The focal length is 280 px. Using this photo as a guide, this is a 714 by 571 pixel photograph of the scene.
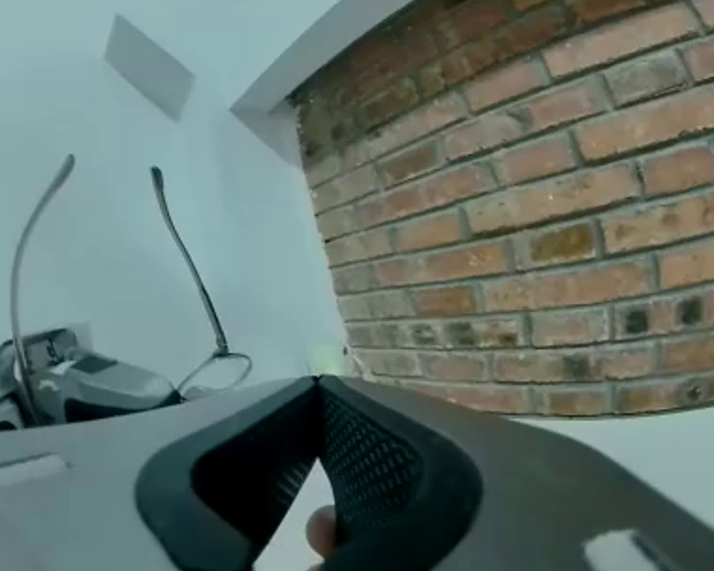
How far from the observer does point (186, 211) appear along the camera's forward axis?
52.3 centimetres

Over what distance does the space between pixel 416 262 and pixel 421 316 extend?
0.10 m

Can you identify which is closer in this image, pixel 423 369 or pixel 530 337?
pixel 530 337

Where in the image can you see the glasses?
(185, 260)

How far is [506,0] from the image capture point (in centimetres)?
26.6

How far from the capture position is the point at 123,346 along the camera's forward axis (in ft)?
1.41

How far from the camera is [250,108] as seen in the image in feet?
1.58

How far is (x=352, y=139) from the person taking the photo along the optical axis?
490 mm

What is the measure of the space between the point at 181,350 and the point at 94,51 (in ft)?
2.35

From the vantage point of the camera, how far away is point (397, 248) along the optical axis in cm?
49.5

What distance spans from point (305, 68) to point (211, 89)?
20.4cm

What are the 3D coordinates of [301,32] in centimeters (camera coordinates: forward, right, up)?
(31.1, -7.5, 37.1)

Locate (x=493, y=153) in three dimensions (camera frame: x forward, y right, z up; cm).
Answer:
(36.1, 20.0, 18.3)

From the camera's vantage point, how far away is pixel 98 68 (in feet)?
1.18

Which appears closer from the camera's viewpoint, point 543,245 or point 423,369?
point 543,245

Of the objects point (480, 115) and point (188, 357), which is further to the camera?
point (188, 357)

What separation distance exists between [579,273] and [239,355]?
1.780ft

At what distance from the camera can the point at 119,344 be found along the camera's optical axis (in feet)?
1.40
